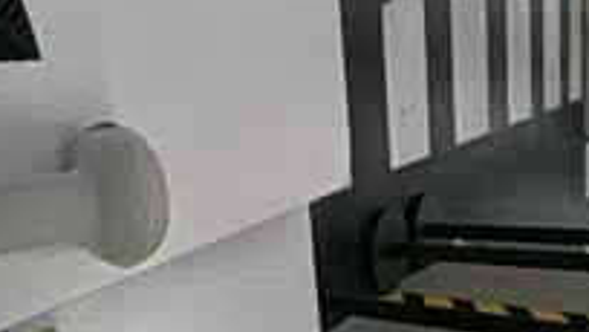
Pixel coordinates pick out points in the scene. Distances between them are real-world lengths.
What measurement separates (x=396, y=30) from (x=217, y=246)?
2137 mm

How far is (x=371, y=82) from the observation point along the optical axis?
2.313m

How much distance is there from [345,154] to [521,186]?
3.798 metres

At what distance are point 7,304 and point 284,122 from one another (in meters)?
0.261

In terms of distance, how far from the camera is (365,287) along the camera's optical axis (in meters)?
2.288

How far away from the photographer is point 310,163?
53.0cm

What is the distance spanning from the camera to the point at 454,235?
2636 mm

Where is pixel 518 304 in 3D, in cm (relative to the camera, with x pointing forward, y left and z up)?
(227.3, -80.5, -50.3)

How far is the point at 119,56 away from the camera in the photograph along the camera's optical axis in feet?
1.173

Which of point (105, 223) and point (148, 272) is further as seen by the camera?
point (148, 272)

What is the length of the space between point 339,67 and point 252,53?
0.126 metres

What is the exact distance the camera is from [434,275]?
8.738 feet

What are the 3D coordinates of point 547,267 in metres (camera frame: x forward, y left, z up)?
(2.046, -0.812, -0.329)

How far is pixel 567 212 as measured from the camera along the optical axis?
5421 millimetres

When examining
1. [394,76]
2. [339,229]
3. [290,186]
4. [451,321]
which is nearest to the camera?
[290,186]

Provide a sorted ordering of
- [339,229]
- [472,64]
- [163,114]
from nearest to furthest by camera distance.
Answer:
[163,114], [339,229], [472,64]

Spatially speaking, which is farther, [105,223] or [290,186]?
[290,186]

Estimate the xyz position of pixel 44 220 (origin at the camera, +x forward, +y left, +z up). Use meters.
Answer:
(0.256, 0.105, -0.023)

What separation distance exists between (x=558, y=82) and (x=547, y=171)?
0.728 m

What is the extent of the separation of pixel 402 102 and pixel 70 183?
2.346 metres

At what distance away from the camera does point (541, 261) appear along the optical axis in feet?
6.711

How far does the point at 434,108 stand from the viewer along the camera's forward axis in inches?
111.18

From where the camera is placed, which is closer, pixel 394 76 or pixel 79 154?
pixel 79 154
